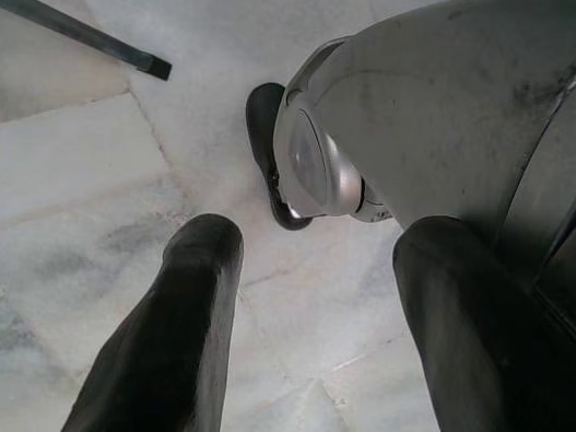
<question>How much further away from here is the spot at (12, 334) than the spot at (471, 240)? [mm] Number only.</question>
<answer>483</answer>
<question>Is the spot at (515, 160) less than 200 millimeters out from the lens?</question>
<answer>Yes</answer>
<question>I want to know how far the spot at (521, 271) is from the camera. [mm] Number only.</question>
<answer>84</answer>
